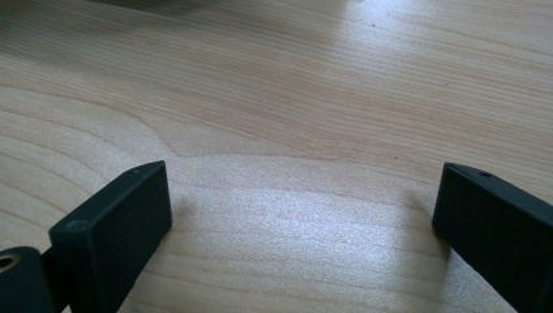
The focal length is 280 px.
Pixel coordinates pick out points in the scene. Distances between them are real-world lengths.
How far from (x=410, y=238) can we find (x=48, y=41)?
18.5 cm

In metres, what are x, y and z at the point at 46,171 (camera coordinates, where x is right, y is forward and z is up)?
(-0.087, 0.107, -0.006)

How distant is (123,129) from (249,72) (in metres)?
0.059

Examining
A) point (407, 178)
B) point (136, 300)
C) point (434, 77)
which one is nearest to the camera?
point (136, 300)

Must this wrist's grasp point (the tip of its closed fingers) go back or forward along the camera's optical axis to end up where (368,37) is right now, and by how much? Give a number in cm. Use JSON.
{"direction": "forward", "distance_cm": 2.9}

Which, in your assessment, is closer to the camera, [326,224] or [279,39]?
[326,224]

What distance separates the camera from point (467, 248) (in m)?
0.075

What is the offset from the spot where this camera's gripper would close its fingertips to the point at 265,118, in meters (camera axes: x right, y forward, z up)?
(-0.013, 0.007, 0.022)

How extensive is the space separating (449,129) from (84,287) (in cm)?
13.2

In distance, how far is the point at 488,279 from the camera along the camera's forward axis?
0.069 metres

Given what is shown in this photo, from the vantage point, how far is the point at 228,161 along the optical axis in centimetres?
11.0

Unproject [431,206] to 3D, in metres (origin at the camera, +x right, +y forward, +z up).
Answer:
(0.057, 0.103, -0.019)

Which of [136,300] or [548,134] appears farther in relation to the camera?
[548,134]

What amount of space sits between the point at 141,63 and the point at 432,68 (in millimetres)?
137

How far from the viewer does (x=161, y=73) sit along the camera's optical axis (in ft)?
0.426

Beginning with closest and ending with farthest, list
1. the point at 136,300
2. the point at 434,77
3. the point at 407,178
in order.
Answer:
the point at 136,300, the point at 407,178, the point at 434,77

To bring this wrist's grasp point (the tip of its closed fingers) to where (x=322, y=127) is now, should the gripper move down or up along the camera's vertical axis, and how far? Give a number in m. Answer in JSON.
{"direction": "up", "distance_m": 0.019}

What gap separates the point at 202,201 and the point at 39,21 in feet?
0.446

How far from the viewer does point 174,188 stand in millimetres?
105

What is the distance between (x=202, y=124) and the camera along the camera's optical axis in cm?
11.7

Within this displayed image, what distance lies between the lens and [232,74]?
12.9cm

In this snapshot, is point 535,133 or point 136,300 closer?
point 136,300

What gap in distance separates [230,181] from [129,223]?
4.6 centimetres

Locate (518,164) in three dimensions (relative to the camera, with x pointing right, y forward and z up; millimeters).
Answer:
(96, 111, -4)

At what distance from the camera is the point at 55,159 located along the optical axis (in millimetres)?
109

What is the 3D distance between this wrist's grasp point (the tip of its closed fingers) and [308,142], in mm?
13

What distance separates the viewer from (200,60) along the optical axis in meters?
0.133
